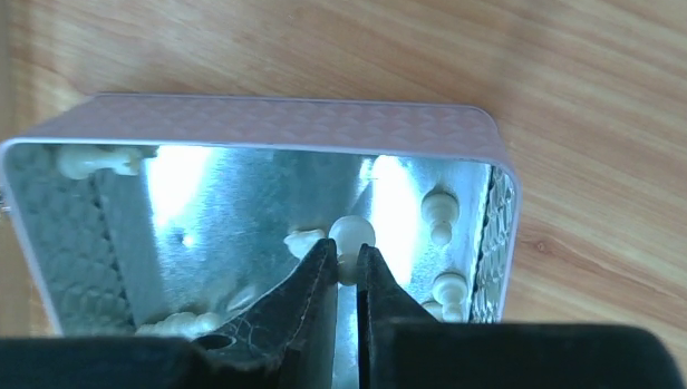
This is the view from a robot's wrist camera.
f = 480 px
> What's the straight distance from point <520, 147> over to point <609, 206> (inches)? Roughly is fine.
2 in
> Depth reading at point <36, 292> (inches)? Roughly is fine.
10 in
> How far from the camera would you say point <301, 249> is (inches)? Roughly is fine.
8 in
> Checking: how far is point <36, 292> from point <61, 283> (inches)? Roughly is fine.
3 in
> I want to know how far point <609, 206> is from the camera. In inches, please. Roughly is fine.
8 in
> Could you estimate how far point <505, 106> is from the camera (inches)? Roughly is fine.
7 in
> Can you measure point <301, 249> to point <505, 106> (inches)? Roughly is fine.
4 in
> From the camera, how far is point <61, 283> (inches)? Roughly is fine.
8 in
